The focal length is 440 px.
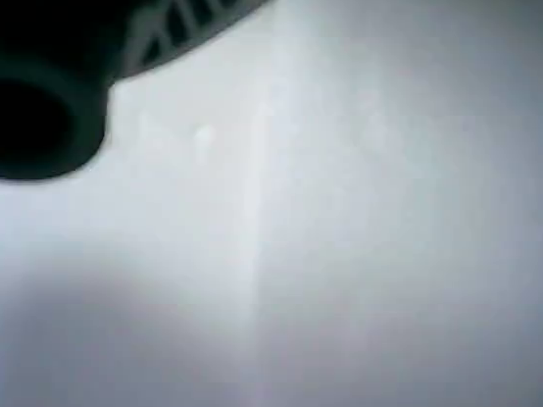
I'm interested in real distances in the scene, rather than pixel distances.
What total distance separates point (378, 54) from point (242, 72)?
5.0 centimetres

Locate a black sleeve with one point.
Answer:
[21, 123]

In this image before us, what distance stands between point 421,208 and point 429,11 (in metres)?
0.075

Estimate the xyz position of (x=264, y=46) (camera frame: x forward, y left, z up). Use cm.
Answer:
(16.1, 0.3, 5.6)

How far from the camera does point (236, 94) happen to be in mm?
166

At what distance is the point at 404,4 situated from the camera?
158 millimetres

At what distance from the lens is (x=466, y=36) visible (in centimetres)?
16.3

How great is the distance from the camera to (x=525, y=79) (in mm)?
169

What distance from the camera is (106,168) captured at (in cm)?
17.5

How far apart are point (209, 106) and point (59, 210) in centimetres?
7.7

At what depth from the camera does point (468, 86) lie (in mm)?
169

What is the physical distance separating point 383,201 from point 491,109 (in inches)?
2.05

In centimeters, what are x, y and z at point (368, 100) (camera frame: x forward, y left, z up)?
(17.0, -3.6, 3.9)

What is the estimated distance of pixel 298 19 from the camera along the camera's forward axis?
158mm

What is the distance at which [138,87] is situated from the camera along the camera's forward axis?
0.538ft
